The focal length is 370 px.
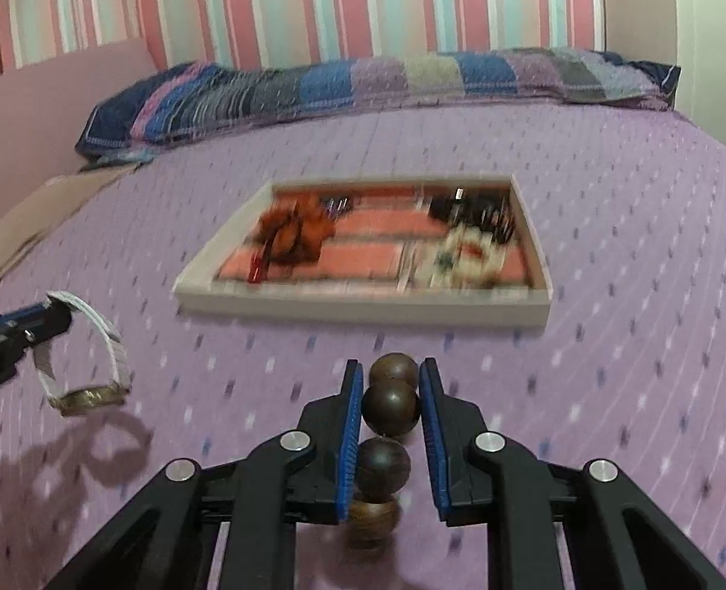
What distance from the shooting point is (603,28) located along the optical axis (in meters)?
1.155

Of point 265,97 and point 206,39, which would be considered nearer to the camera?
point 265,97

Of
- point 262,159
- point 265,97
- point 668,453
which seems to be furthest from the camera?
point 265,97

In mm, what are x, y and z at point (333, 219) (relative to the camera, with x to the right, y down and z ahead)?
(-37, -92, 453)

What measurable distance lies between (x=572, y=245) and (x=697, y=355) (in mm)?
184

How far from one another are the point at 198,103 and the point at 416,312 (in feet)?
4.047

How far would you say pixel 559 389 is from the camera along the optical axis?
0.729 feet

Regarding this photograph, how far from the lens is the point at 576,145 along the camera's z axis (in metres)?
0.603

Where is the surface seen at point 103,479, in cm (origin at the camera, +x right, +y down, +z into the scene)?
(-19.2, 13.7, 20.0)

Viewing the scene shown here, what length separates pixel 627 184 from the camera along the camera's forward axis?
1.484 ft

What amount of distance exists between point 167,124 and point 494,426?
1358 mm

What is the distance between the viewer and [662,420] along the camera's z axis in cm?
17.8

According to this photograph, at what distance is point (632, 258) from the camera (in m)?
0.320

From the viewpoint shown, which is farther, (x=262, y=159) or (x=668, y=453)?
(x=262, y=159)

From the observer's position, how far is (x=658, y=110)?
33.89 inches

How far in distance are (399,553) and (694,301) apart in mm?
332

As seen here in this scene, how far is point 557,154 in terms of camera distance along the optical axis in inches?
22.34
